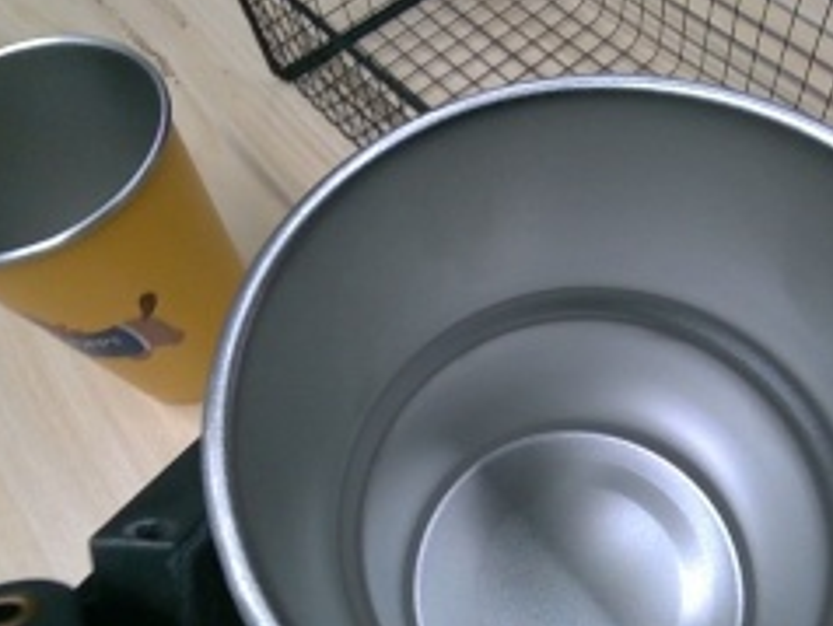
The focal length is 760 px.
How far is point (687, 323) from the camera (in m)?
0.098
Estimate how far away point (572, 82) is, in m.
0.073
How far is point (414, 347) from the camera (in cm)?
9.2
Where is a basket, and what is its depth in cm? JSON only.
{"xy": [393, 36], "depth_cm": 38.1}
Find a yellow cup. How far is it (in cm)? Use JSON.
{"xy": [33, 180], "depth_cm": 25.5}
